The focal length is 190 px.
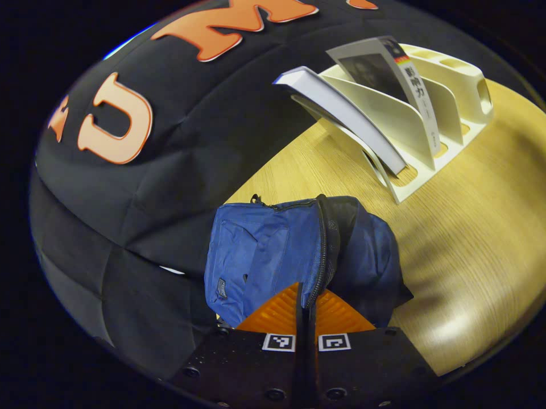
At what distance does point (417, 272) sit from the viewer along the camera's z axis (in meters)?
0.165

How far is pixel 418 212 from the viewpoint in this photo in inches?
7.92

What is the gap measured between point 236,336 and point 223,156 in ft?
1.899

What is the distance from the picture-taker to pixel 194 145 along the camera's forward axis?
1.625ft

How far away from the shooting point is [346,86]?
250mm

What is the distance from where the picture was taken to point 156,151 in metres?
0.451

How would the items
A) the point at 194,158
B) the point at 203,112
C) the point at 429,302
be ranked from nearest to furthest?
the point at 429,302 < the point at 203,112 < the point at 194,158

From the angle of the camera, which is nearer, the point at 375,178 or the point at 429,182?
the point at 429,182

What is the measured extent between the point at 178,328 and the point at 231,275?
1.994 ft

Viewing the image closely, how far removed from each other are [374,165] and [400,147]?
0.112m

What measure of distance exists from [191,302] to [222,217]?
0.609m

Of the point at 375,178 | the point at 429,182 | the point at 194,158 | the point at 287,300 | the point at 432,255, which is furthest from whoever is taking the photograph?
the point at 194,158

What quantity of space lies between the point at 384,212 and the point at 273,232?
0.195 m

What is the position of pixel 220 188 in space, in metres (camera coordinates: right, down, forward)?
(-0.200, -0.068, 0.673)

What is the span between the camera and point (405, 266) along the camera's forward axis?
18.3 centimetres

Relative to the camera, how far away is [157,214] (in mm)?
628

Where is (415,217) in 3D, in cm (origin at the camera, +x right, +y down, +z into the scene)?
(20.3, 2.0, 20.3)

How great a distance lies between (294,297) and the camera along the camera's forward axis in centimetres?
10.7

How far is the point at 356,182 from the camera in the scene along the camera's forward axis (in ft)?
1.061

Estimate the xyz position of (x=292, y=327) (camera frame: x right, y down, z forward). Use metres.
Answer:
(0.008, 0.073, 0.075)

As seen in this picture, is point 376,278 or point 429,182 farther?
point 429,182

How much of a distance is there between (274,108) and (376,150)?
0.376 metres

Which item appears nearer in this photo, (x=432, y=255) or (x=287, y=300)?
(x=287, y=300)
